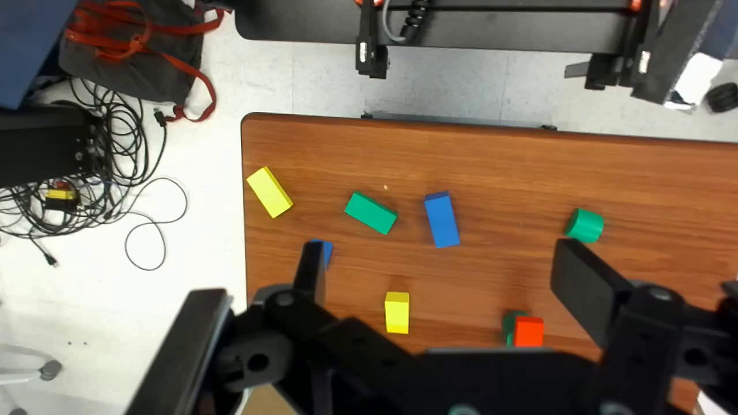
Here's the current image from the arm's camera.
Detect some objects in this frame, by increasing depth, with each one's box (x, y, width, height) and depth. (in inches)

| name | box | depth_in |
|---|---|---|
| green cylinder | [564, 208, 40, 35] | 18.5 |
| red block | [514, 316, 30, 31] | 18.8 |
| blue block | [425, 191, 35, 57] | 19.3 |
| green cylinder | [502, 310, 26, 36] | 20.3 |
| green rectangular block | [345, 192, 52, 43] | 20.7 |
| yellow block | [385, 292, 24, 42] | 21.4 |
| yellow block | [246, 167, 47, 51] | 21.5 |
| gray bag | [59, 0, 165, 121] | 47.6 |
| black cable bundle | [0, 80, 188, 190] | 58.0 |

